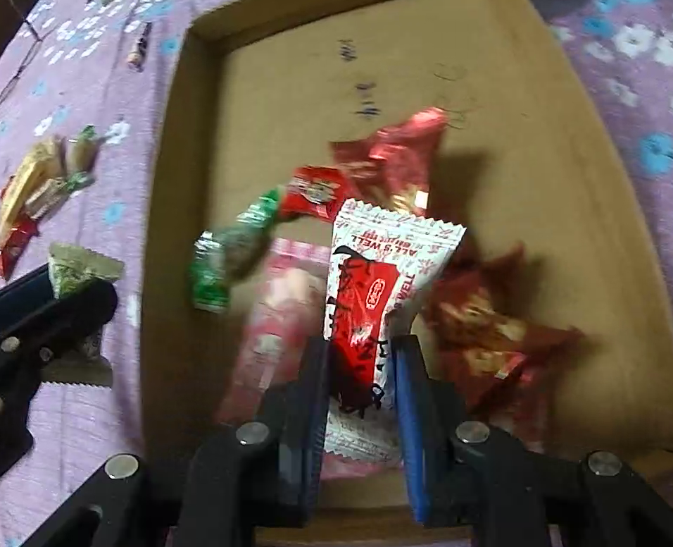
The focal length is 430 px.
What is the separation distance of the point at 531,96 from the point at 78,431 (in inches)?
12.85

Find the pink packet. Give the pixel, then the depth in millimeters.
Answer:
(281, 303), 182 millimeters

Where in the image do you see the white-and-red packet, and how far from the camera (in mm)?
(379, 283), 117 mm

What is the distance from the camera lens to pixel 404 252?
0.118 m

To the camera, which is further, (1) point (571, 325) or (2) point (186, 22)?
(2) point (186, 22)

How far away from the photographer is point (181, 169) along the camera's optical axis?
9.19 inches

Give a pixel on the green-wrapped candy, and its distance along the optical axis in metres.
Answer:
(231, 255), 0.205 metres

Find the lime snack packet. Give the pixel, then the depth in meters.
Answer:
(80, 271), 0.150 meters

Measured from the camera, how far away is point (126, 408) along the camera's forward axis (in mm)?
216

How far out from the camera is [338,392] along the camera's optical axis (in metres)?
0.119

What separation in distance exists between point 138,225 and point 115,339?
0.074 metres

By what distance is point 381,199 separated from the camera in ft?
0.565

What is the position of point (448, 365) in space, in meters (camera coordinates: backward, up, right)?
(-0.151, -0.034, 0.040)

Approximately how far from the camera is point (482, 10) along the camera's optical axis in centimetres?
22.3

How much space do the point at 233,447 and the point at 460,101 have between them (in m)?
0.196

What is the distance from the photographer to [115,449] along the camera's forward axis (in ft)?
0.688

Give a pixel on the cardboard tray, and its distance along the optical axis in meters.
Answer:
[591, 155], 0.154 meters

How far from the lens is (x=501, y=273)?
0.159 metres

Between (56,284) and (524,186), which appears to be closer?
(56,284)

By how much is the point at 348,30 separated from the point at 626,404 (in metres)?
0.262

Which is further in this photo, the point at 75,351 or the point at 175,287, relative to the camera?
the point at 175,287

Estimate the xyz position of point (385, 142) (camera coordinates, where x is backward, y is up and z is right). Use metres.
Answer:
(-0.179, 0.056, 0.021)
